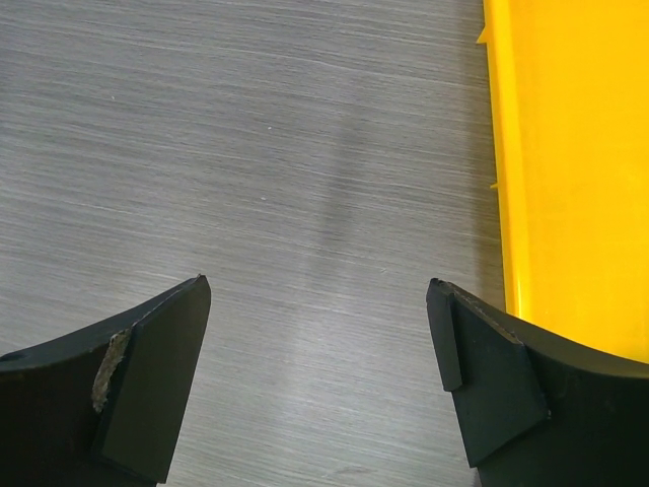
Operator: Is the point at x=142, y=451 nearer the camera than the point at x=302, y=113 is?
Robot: Yes
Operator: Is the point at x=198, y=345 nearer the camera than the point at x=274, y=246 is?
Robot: Yes
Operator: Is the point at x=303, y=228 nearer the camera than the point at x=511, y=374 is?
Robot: No
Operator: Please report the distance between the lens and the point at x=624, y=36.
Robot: Around 0.333 m
